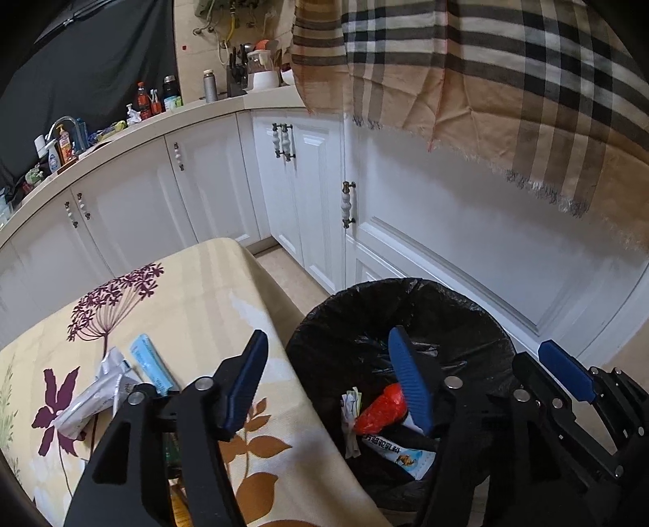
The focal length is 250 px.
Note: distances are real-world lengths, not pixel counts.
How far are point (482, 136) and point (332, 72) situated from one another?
0.295 m

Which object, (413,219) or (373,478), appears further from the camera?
(413,219)

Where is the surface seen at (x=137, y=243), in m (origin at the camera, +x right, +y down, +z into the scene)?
(-0.791, -0.118, 0.806)

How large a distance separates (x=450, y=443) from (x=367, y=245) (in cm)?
55.0

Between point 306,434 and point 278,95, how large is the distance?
0.723 m

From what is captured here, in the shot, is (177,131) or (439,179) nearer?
(439,179)

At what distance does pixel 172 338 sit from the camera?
178 millimetres

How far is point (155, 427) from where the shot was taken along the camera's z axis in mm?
53

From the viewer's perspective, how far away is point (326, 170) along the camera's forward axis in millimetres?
585

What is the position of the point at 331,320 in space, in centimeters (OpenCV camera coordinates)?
(0.4, 5.9, 30.4)

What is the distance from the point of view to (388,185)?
17.43 inches

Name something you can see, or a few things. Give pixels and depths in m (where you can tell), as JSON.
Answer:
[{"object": "black liner", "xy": [478, 324], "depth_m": 0.272}, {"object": "light blue packet", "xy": [148, 363], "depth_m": 0.144}, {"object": "silver wrapper", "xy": [95, 395]}, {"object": "red crumpled wrapper", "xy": [379, 414], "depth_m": 0.271}, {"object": "checked cloth", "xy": [506, 81]}, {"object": "crumpled paper", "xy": [350, 405], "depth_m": 0.279}]

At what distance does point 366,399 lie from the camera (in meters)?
0.305

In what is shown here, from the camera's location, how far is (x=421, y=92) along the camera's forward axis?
0.229 metres

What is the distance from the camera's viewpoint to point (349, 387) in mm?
299

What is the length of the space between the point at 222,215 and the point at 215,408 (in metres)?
1.076

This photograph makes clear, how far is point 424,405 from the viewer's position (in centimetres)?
6.9
